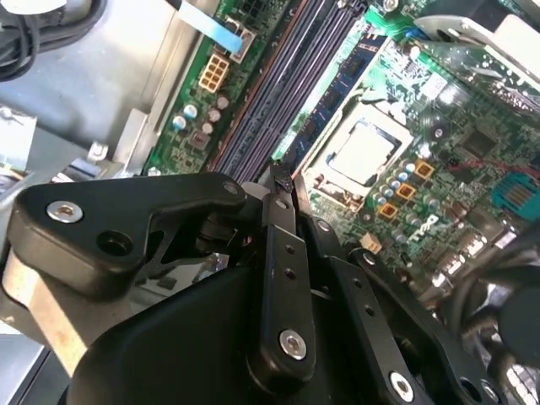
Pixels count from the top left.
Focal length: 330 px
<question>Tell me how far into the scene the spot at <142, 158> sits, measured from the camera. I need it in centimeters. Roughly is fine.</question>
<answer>22 centimeters</answer>
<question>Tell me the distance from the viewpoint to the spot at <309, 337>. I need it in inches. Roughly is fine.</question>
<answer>3 inches</answer>
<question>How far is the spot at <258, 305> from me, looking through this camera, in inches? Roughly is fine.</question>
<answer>3 inches</answer>
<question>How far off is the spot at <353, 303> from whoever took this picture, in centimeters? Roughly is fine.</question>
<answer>8 centimeters</answer>
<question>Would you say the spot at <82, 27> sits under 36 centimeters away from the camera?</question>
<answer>Yes</answer>
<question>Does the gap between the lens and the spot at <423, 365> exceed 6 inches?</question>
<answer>No</answer>
